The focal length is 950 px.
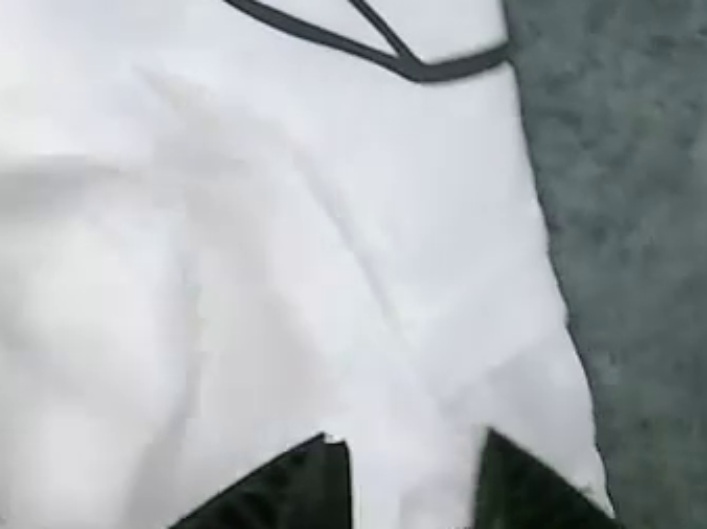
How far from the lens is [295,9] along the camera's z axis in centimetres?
17.7

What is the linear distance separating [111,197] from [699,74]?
0.12 meters

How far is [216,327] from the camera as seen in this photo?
0.20 meters

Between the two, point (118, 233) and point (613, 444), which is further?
point (613, 444)

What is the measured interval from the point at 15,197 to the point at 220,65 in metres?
0.04

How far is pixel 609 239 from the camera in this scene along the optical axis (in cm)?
19.9

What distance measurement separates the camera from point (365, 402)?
20.2cm

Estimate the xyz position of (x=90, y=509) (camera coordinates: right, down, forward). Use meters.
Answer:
(-0.057, 0.054, 0.209)

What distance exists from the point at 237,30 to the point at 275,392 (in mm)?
73

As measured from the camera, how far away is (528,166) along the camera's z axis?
7.54 inches

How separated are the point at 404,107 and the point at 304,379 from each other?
0.06 metres

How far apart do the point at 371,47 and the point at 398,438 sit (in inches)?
3.24

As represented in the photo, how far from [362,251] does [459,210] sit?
0.070ft

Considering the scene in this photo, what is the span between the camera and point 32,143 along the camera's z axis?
0.18 metres

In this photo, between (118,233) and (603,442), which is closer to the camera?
(118,233)

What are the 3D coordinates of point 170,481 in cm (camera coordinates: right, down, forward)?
(-4.0, 4.7, 20.7)

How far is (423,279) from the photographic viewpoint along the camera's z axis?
197 millimetres

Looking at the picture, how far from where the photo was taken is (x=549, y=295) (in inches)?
7.94

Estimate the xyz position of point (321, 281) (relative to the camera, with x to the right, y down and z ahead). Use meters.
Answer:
(-0.007, 0.003, 0.192)

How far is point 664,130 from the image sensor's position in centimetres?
19.1

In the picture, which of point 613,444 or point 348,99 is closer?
point 348,99
